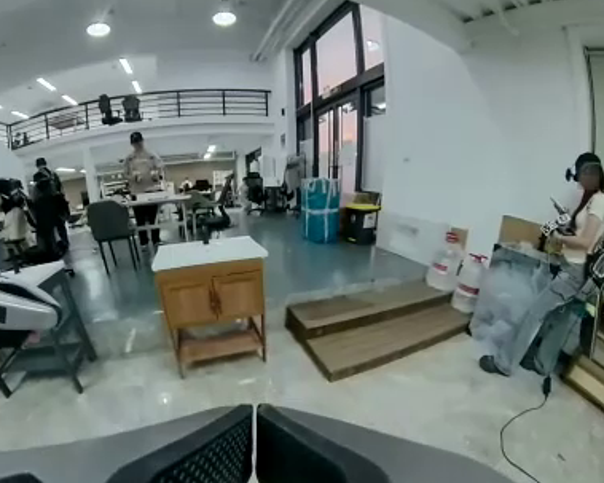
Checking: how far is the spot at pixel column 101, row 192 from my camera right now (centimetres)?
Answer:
540.1cm
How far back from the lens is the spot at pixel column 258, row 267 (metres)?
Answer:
1.269m
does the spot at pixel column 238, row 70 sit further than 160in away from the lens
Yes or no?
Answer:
yes
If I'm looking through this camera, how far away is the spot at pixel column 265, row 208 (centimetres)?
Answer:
681.5cm
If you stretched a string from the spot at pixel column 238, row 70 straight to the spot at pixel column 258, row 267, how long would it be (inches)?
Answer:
290.9in
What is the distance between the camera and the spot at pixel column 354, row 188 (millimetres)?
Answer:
4511mm
